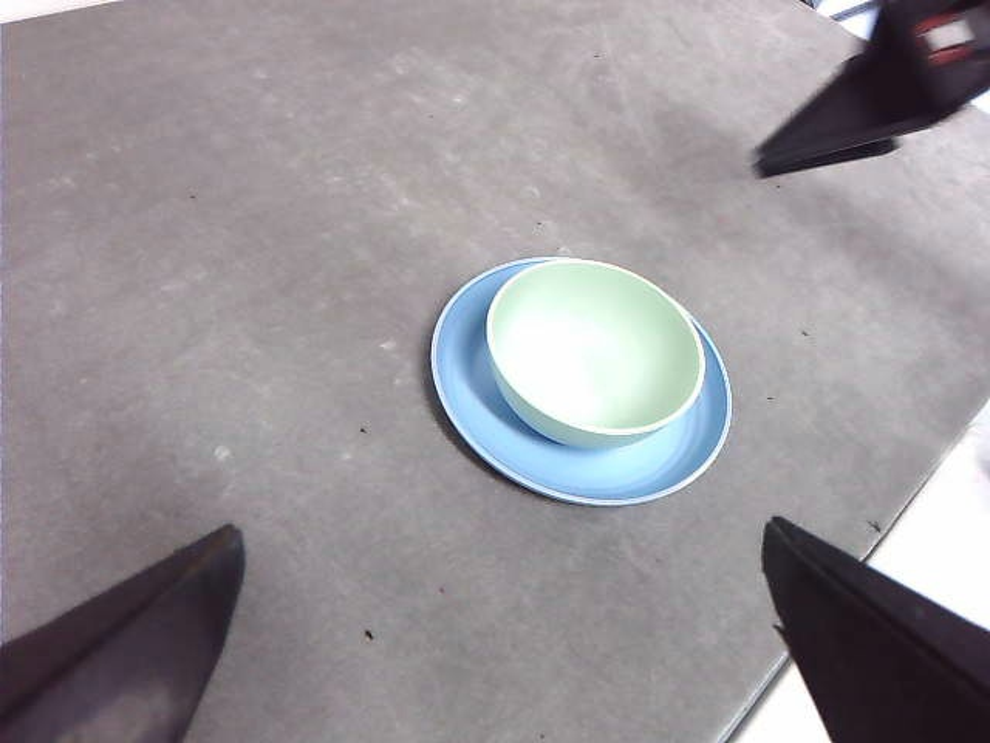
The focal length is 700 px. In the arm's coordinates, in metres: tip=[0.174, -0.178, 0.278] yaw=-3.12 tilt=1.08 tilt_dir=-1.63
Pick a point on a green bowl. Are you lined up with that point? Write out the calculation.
Green bowl: pixel (596, 352)
Where the gripper would land if lowered straight down: below the picture
Error right in the picture: about 0.099 m
Error up in the picture: about 0.286 m
Picture right, in the arm's axes = (cos(yaw), sin(yaw)) = (cos(-3.12), sin(-3.12)) = (-1.000, -0.022)
Picture up, in the arm's axes = (-sin(yaw), cos(yaw)) = (0.022, -1.000)
Move = error right * picture right + error up * picture up = 0.099 * (-1.000, -0.022) + 0.286 * (0.022, -1.000) = (-0.093, -0.288) m
Target = tip + move = (0.174, -0.178) + (-0.093, -0.288) = (0.081, -0.466) m
Length of the move = sqrt((-0.093)^2 + (-0.288)^2) = 0.303 m
Lined up (within 0.02 m)? 0.303 >= 0.02, so no
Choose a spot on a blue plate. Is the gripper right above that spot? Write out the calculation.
Blue plate: pixel (644, 471)
Where the gripper would land if lowered straight down: below the picture
Error right in the picture: about 0.120 m
Error up in the picture: about 0.185 m
Picture right, in the arm's axes = (cos(yaw), sin(yaw)) = (cos(-3.12), sin(-3.12)) = (-1.000, -0.022)
Picture up, in the arm's axes = (-sin(yaw), cos(yaw)) = (0.022, -1.000)
Move = error right * picture right + error up * picture up = 0.120 * (-1.000, -0.022) + 0.185 * (0.022, -1.000) = (-0.116, -0.188) m
Target = tip + move = (0.174, -0.178) + (-0.116, -0.188) = (0.058, -0.366) m
Length of the move = sqrt((-0.116)^2 + (-0.188)^2) = 0.221 m
Lined up (within 0.02 m)? 0.221 >= 0.02, so no
